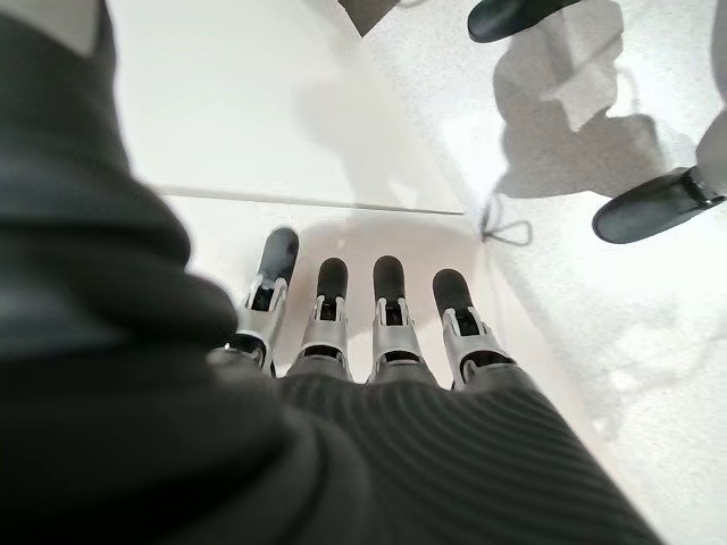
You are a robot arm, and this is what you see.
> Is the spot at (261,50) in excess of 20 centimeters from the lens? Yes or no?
Yes
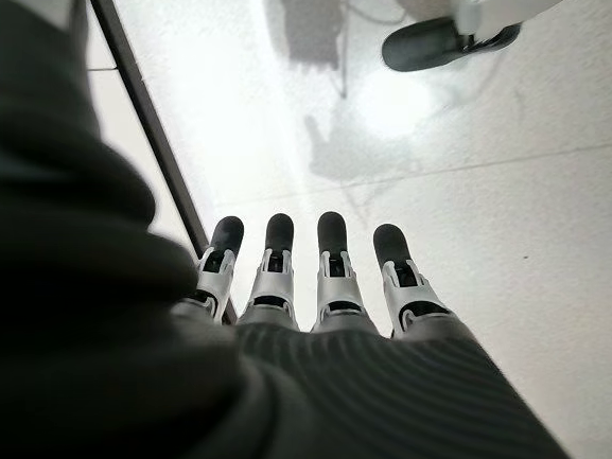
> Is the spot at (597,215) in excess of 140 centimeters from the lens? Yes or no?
No
